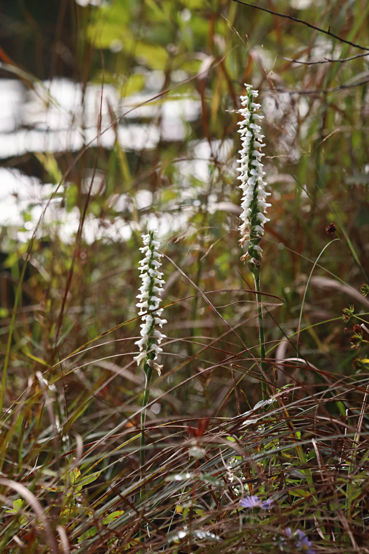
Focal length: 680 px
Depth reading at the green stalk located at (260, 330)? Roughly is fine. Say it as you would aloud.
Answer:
Fifty-three centimetres
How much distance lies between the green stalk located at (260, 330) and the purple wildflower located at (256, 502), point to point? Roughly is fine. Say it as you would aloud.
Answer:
Thirteen centimetres
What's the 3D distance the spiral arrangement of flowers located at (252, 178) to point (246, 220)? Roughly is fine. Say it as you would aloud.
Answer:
Three centimetres
